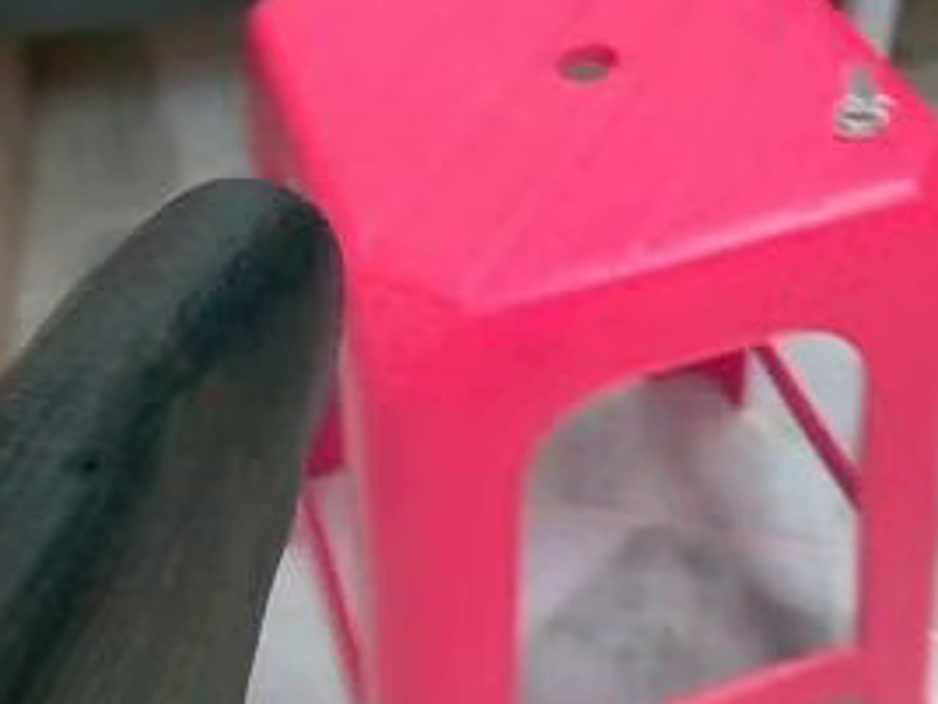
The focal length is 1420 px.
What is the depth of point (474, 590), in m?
0.611
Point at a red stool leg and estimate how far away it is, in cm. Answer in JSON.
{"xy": [442, 478], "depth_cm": 56.7}
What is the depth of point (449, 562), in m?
0.597
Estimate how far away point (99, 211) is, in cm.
121.1
